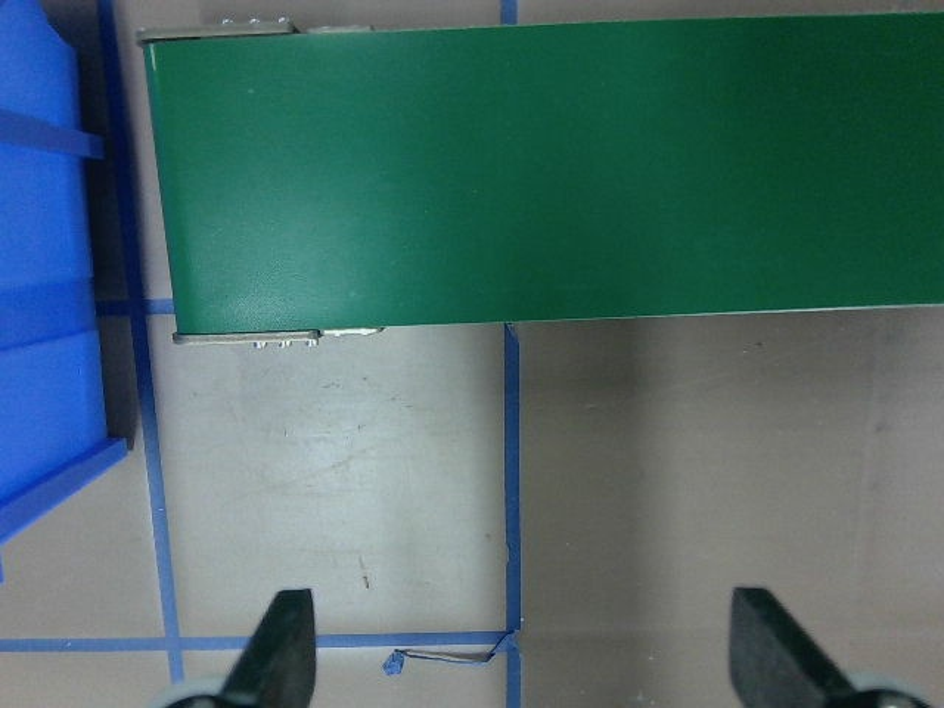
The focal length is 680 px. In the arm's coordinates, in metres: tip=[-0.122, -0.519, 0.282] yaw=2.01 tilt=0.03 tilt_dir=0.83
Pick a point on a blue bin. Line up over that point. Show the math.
Blue bin: at (56, 446)
Where the gripper would land: (493, 383)
Gap right in the image ≈ -0.252 m
Gap up in the image ≈ -0.019 m
Image right, in the arm's axes = (cos(yaw), sin(yaw)) = (cos(2.01), sin(2.01)) = (-0.425, 0.905)
Image up, in the arm's axes = (-sin(yaw), cos(yaw)) = (-0.905, -0.425)
Move = gap right * image right + gap up * image up = -0.252 * (-0.425, 0.905) + (-0.019) * (-0.905, -0.425) = (0.124, -0.220) m
Target = tip + move = (-0.122, -0.519) + (0.124, -0.220) = (0.002, -0.739) m
Length of the move = sqrt(0.124^2 + (-0.220)^2) = 0.253 m
Lined up to begin with (within 0.02 m)? 0.253 >= 0.02, so no
